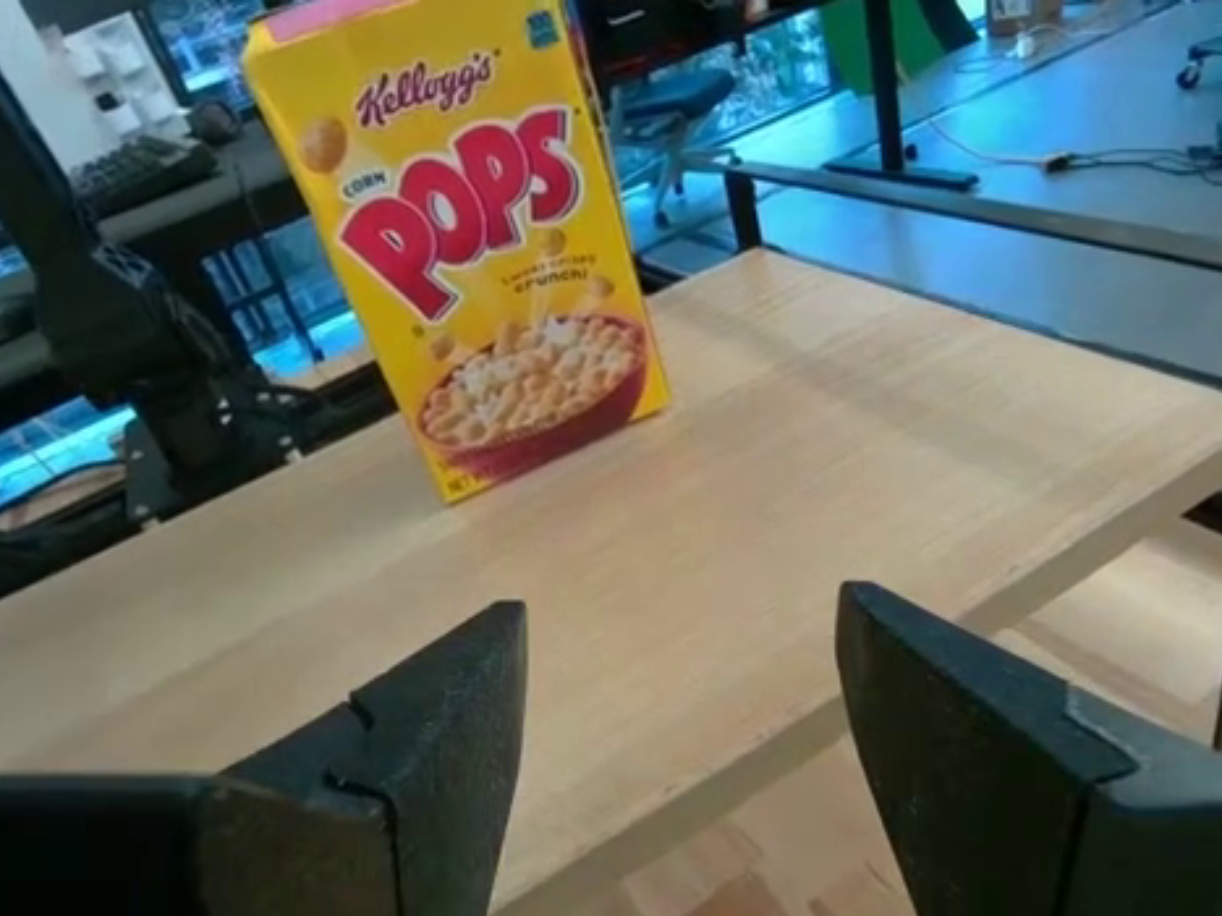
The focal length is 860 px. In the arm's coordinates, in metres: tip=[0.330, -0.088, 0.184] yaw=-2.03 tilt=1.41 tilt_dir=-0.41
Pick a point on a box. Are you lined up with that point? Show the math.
Box: pixel (422, 92)
Where the gripper would land if it went straight down: (758, 859)
Offset right in the image ≈ -0.036 m
Offset up in the image ≈ 0.123 m
Image right, in the arm's axes = (cos(yaw), sin(yaw)) = (cos(-2.03), sin(-2.03)) = (-0.443, -0.896)
Image up, in the arm's axes = (-sin(yaw), cos(yaw)) = (0.896, -0.443)
Move = offset right · image right + offset up · image up = -0.036 · (-0.443, -0.896) + 0.123 · (0.896, -0.443) = (0.126, -0.022) m
Target = tip + move = (0.330, -0.088) + (0.126, -0.022) = (0.456, -0.110) m
Length of the move = √(0.126² + (-0.022)²) = 0.128 m
Lined up (within 0.02 m)? 0.128 ≥ 0.02, so no
